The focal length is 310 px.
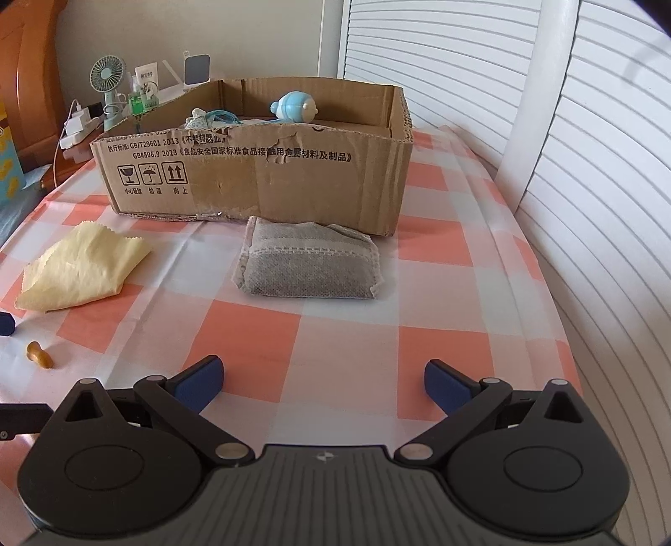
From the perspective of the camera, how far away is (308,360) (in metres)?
0.15

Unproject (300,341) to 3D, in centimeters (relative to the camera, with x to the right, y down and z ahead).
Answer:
(-1.4, 2.8, 16.2)

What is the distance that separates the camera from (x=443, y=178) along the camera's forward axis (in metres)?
0.29

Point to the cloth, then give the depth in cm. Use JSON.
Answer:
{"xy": [84, 269], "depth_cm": 17.0}

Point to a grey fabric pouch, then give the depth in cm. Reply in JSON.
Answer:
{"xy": [310, 265], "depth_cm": 18.1}

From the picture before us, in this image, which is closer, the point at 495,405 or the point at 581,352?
the point at 495,405

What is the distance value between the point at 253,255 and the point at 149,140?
0.12m

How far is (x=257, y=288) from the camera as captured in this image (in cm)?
17.8

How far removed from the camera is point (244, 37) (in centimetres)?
67.5

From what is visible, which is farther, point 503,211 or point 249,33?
point 249,33

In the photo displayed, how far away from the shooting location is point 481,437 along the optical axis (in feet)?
0.20

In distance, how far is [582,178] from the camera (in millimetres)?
213

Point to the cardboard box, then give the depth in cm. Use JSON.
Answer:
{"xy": [294, 177], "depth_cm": 18.9}

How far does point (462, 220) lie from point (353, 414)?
18.8 cm

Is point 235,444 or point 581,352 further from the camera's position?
point 581,352

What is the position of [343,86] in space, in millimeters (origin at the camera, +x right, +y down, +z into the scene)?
(20, -254, 337)

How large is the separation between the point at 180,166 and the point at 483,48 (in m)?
0.43

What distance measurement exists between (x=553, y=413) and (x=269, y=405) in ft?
0.39

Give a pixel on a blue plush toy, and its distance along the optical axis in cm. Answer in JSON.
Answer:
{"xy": [294, 107], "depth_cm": 31.4}

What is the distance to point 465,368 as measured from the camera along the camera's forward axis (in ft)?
0.49

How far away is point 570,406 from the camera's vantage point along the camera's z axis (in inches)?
2.68
